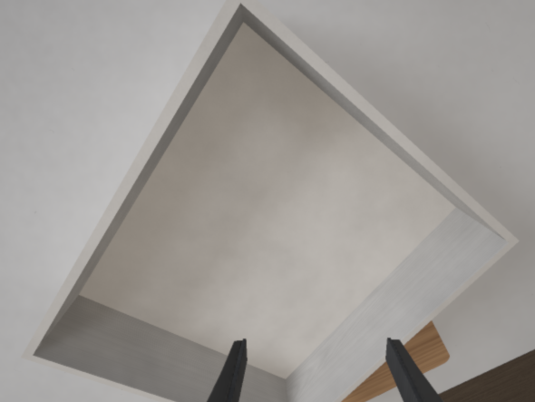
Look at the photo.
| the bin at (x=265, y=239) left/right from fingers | left 1.4 inches |
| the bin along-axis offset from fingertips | 6.1 inches |
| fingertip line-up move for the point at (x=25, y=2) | left 7.0 inches / up 6.8 inches |
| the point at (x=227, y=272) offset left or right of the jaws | left 2.9 inches |
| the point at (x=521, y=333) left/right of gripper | right |
